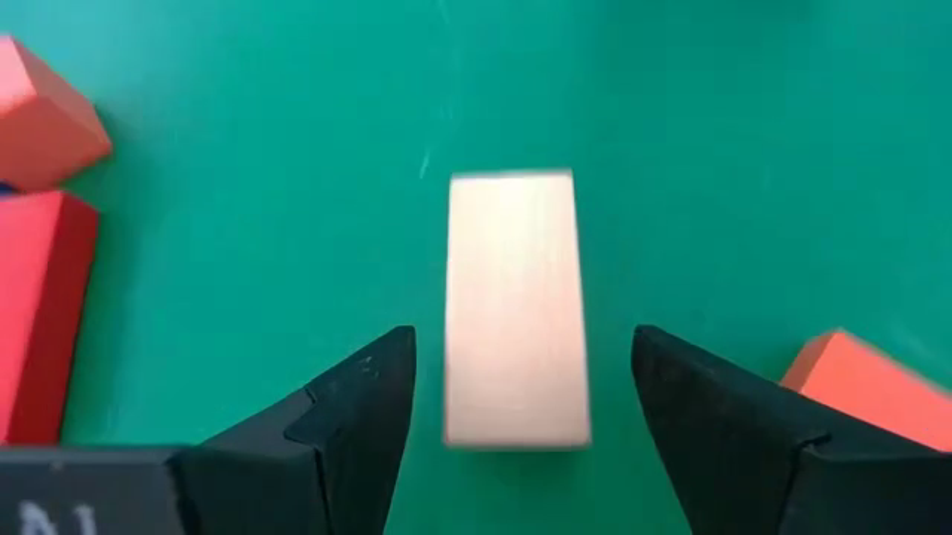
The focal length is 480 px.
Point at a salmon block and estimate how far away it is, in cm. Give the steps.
Location: (516, 373)
Edges: (517, 173), (517, 448)
Span in the image = 448 - 173 = 275 px
Physical span ≈ 6.1 cm
Distance from the camera = focal length * physical span / span in the image = 480 * 6.1 / 275 = 10.6 cm
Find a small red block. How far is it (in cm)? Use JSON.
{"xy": [48, 220], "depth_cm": 13.9}
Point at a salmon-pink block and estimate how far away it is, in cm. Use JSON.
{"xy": [54, 140], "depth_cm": 15.0}
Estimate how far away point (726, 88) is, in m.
0.16
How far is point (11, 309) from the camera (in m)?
0.13
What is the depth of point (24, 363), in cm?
12.5
